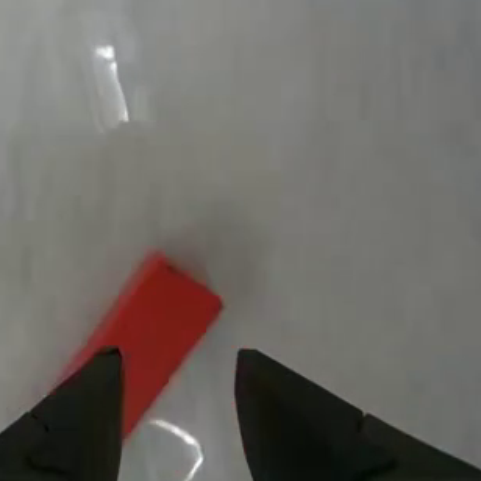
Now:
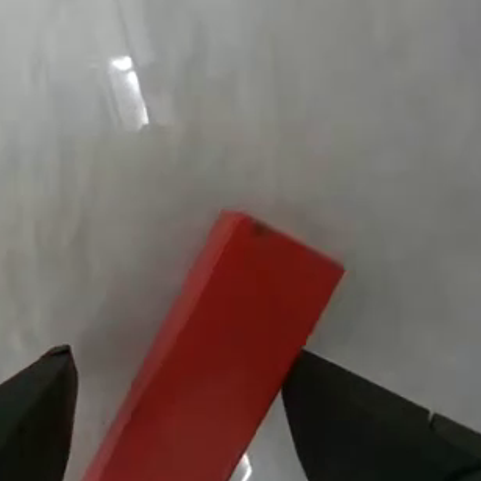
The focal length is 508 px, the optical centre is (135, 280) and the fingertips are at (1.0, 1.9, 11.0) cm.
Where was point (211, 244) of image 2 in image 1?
[137, 275]
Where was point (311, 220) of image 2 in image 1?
[196, 252]
